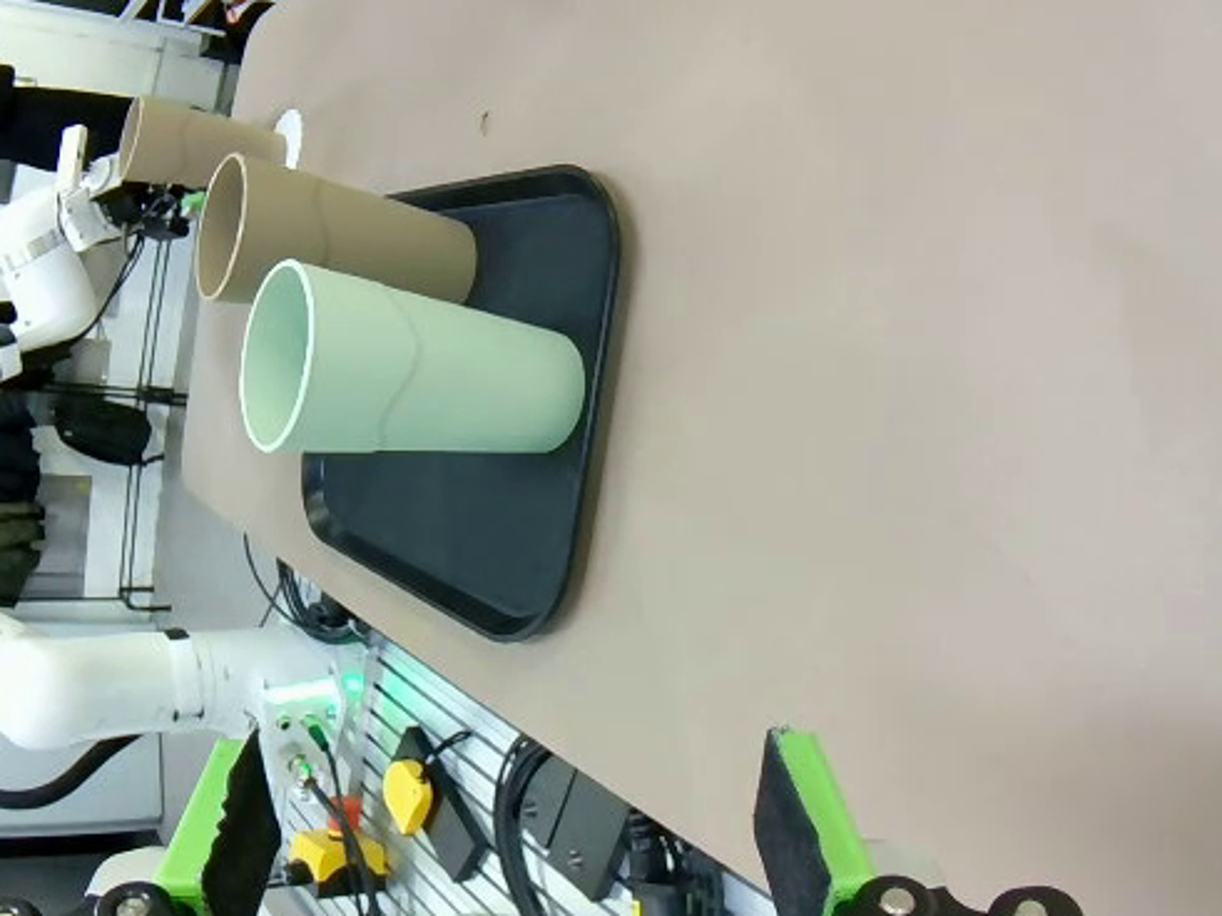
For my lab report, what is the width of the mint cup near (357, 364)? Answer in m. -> Approximately 0.072 m.
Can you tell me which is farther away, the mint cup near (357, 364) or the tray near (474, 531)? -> The tray.
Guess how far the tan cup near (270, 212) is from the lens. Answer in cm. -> Approximately 45.9 cm.
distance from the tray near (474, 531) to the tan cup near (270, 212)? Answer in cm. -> Approximately 22.2 cm.
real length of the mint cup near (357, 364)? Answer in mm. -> Approximately 170 mm.
